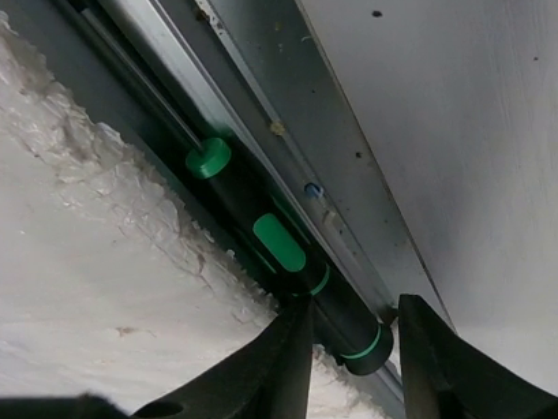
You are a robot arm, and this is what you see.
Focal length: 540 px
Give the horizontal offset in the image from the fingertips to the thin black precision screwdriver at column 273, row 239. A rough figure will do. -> left by 0.02 meters
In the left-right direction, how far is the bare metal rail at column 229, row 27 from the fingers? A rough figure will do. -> left by 0.02 meters
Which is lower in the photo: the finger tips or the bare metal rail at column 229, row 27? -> the finger tips
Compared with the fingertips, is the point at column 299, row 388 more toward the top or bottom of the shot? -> bottom
